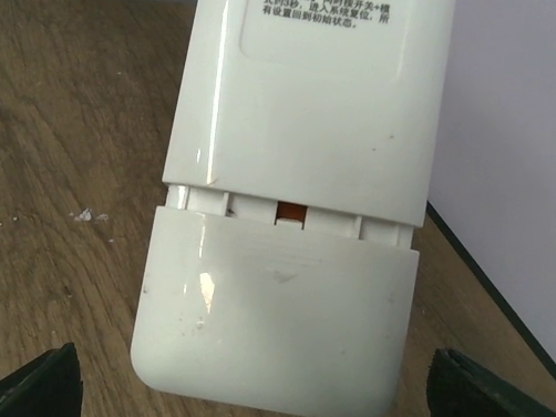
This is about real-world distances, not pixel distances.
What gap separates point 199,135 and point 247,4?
0.03 meters

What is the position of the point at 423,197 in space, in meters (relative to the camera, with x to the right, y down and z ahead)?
(0.029, -0.002, 0.087)

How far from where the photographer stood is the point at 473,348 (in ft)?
1.37

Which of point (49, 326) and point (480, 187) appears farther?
point (480, 187)

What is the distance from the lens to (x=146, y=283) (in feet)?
0.27

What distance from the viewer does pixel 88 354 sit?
0.29 m

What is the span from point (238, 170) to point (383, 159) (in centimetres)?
2.8

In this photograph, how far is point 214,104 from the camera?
0.09 m

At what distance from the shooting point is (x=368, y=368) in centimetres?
8.2

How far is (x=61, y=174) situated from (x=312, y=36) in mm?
351

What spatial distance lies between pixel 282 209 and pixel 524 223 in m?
0.47

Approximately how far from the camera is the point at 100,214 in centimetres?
36.4

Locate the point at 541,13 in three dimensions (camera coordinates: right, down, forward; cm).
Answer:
(25.4, -18.8, 42.6)

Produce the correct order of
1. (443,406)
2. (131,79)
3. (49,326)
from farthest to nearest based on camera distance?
(131,79) > (49,326) > (443,406)

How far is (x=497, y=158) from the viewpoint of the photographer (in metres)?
0.49

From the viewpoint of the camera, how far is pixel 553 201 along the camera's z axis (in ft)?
1.46

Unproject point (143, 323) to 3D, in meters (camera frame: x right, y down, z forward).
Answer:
(-0.026, 0.022, 0.083)

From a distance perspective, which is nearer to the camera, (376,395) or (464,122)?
(376,395)

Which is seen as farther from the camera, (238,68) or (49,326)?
(49,326)

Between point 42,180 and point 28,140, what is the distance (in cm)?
5.0

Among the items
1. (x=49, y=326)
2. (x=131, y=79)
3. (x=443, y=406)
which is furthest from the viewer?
(x=131, y=79)

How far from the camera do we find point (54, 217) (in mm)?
347

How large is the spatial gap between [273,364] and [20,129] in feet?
1.32
